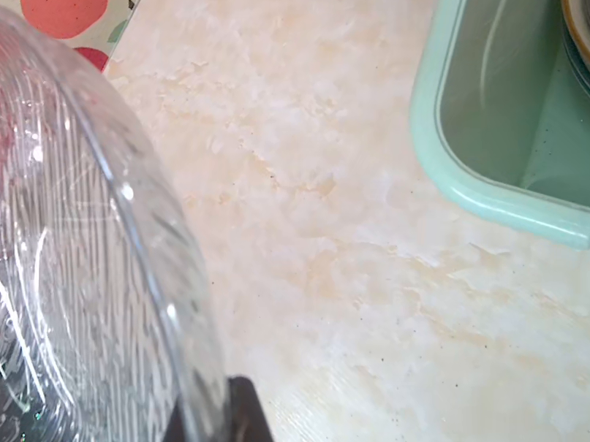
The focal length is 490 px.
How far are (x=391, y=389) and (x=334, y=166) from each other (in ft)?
0.567

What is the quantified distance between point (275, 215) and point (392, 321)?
133 mm

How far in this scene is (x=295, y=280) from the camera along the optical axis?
18.36 inches

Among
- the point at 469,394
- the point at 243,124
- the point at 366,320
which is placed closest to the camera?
the point at 469,394

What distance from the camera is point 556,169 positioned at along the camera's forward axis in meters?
0.384

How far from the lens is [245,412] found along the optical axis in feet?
0.288

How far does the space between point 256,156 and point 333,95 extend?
96 mm

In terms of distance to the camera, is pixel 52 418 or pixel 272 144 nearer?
pixel 52 418

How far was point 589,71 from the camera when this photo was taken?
33.0 cm

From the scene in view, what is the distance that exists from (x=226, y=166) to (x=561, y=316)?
0.303 m

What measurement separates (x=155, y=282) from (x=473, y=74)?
0.735 ft

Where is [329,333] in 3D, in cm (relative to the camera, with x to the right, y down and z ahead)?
(2.5, 8.4, 44.6)

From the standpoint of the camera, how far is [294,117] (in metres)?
0.485

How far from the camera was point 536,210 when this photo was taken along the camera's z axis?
20.9 cm

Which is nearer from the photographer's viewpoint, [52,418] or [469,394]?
[52,418]

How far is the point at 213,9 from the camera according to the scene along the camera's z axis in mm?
551

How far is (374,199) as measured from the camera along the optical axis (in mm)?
441

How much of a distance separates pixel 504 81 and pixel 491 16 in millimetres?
47

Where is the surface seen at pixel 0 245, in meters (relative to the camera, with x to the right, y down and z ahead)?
(-0.102, 0.008, 0.160)

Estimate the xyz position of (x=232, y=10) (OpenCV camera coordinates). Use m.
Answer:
(-0.071, -0.229, 0.536)

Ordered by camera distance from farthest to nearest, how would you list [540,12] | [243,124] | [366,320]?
1. [243,124]
2. [366,320]
3. [540,12]

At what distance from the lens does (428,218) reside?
42.0cm

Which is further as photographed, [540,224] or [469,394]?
[469,394]
